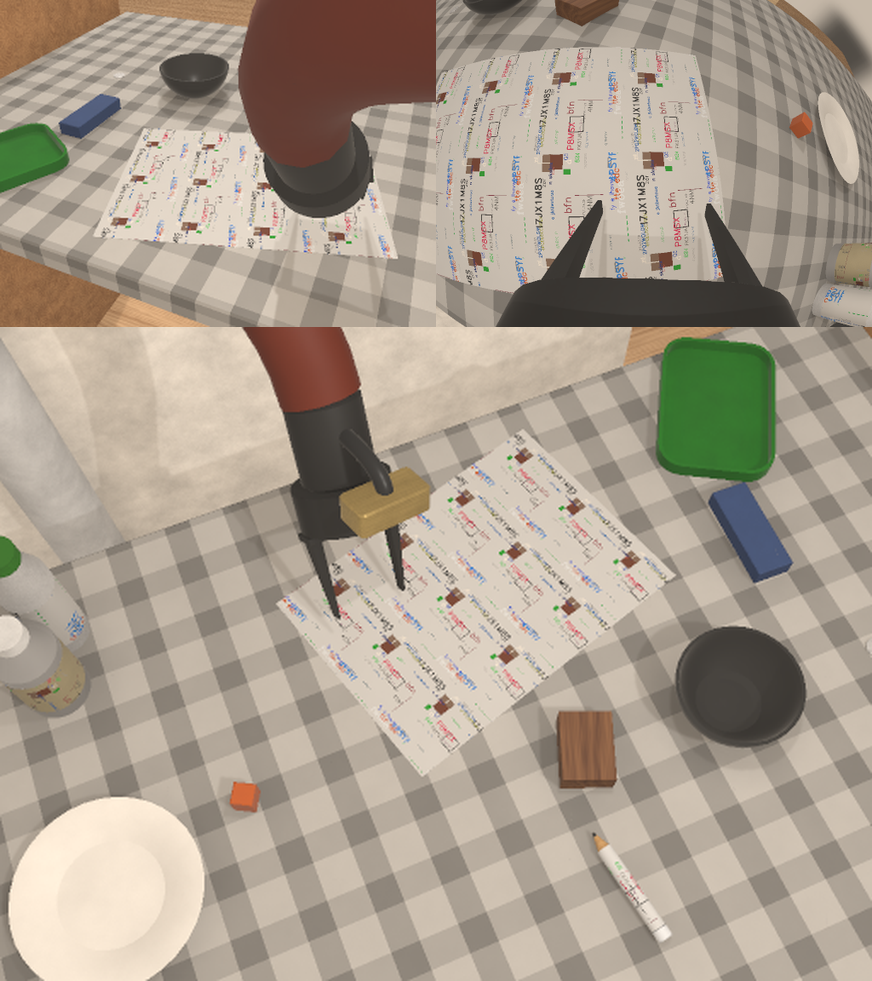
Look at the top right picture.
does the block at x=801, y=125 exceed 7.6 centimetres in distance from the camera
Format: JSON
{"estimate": true}

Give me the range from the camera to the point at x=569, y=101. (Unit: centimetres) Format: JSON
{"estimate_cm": 14.1}

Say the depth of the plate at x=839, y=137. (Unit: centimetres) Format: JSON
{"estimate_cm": 22.2}

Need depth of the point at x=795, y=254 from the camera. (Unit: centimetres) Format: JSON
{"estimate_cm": 15.5}

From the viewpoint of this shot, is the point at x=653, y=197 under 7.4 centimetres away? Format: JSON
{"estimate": false}

